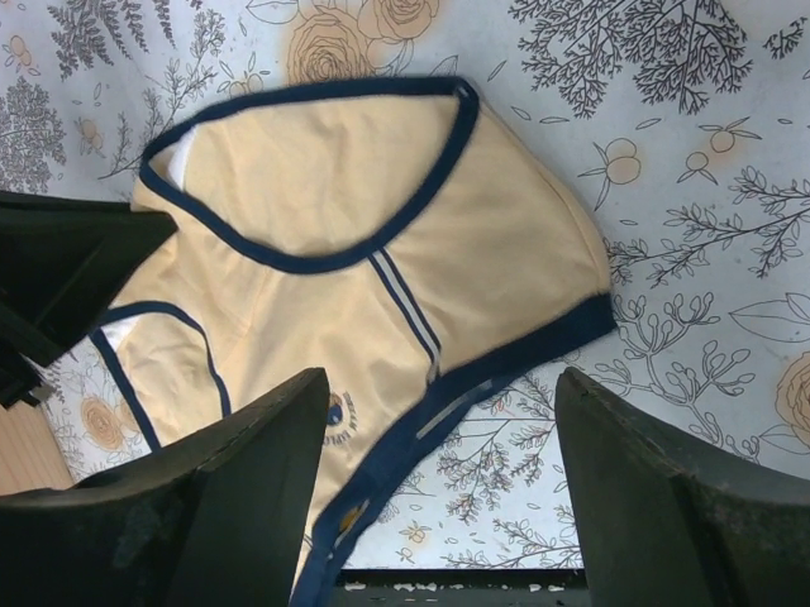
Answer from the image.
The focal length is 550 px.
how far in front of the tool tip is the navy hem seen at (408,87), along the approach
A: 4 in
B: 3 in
A: 4 in
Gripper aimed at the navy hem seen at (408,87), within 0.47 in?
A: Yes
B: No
B: No
